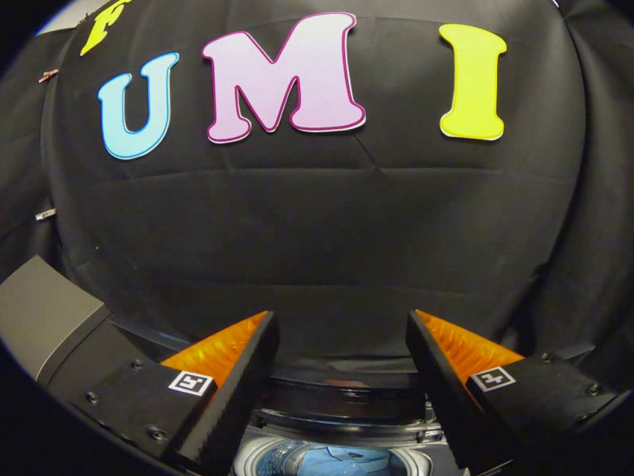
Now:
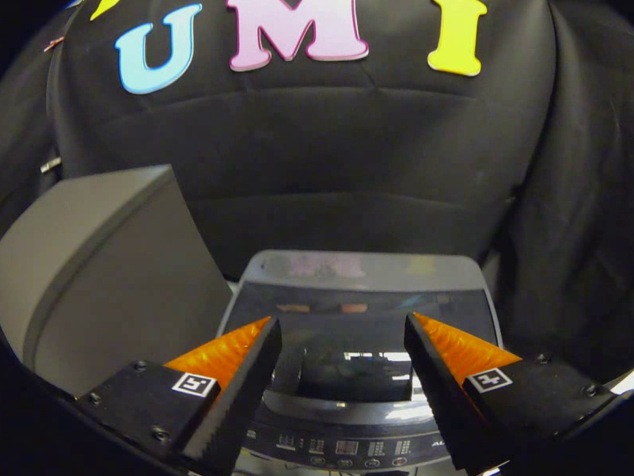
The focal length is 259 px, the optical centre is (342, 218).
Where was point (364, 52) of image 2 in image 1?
[360, 120]
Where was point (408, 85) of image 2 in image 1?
[416, 162]
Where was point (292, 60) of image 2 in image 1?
[275, 132]
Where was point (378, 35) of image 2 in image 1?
[378, 93]
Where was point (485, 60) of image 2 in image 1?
[508, 117]
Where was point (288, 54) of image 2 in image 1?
[270, 123]
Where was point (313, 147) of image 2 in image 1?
[306, 238]
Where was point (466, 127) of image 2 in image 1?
[487, 206]
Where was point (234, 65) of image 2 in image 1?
[212, 136]
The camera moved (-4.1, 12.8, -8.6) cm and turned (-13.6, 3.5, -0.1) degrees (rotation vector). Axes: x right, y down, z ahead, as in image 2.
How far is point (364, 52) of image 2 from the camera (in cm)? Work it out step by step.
Same point in image 1: (360, 120)
Lens distortion: too large to triangulate
Depth by eye ~ 49.2 cm
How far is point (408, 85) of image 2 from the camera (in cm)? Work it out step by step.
Same point in image 1: (416, 162)
Lens distortion: too large to triangulate
Depth by eye ~ 54.5 cm
